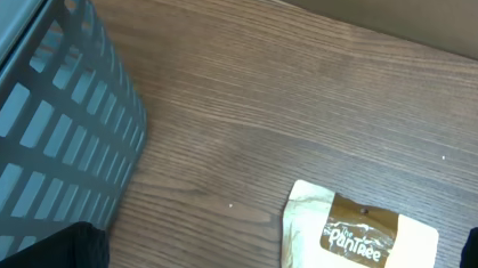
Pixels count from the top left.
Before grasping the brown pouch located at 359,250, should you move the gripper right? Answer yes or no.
Yes

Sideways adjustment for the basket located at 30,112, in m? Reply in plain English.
The lateral shift required before the jaws line up with the basket located at 30,112 is 0.127 metres to the left.

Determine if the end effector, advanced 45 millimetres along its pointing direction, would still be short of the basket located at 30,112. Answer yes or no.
Yes

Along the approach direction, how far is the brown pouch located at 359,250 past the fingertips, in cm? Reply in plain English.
Along the gripper's pointing direction, the brown pouch located at 359,250 lies ahead of the fingertips by 19.2 centimetres.

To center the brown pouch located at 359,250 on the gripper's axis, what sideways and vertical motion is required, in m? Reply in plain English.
To line the gripper up with the brown pouch located at 359,250 in its own frame, it should move 0.076 metres to the right and 0.203 metres down.

